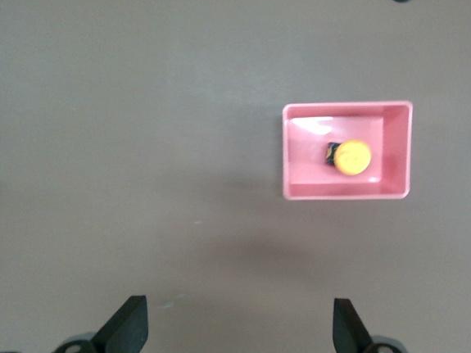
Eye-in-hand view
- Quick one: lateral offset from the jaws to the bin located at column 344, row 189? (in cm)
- My estimate is 11.6 cm right.
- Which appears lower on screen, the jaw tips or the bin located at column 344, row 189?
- In the 2D image, the jaw tips appear lower than the bin located at column 344, row 189.
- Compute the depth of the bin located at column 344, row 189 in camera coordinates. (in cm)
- 40.6 cm.
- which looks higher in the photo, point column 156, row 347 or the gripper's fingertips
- In the photo, the gripper's fingertips appear higher than point column 156, row 347.
